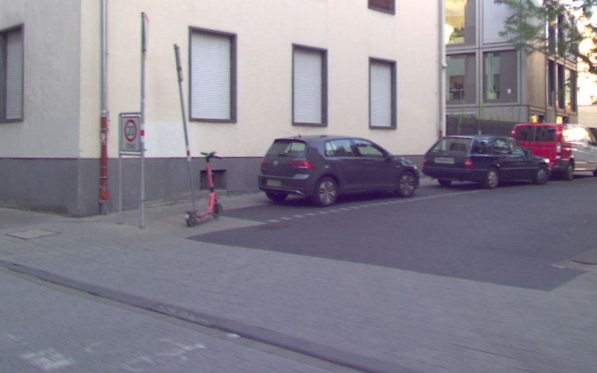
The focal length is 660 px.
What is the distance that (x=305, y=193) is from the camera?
13.3m

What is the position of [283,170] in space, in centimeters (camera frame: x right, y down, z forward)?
(-29, -34, 1362)

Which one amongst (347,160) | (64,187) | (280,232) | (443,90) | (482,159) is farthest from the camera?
(443,90)

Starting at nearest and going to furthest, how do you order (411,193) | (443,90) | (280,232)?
(280,232) → (411,193) → (443,90)

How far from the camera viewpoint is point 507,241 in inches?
354

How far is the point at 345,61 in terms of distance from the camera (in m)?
18.2

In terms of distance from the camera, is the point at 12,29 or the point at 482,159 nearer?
the point at 12,29

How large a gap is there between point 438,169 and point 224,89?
20.2 ft

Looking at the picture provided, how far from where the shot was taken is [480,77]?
37771mm

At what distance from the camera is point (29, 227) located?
39.6 ft

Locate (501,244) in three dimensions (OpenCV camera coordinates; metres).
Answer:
(2.74, 0.76, 8.74)

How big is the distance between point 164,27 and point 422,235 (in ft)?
24.8

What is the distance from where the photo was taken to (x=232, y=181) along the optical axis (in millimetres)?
15514

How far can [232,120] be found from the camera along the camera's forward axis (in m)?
15.5

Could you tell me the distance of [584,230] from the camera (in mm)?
9772

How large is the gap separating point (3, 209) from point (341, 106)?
28.4 feet

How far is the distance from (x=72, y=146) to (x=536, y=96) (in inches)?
1237

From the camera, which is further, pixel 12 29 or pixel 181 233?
pixel 12 29

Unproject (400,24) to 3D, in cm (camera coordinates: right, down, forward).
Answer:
(320, -494, 2005)

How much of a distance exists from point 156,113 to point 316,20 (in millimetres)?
5598

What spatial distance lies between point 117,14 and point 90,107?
1.92m

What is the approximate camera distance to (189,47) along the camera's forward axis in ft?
47.7

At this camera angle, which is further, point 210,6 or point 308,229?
point 210,6
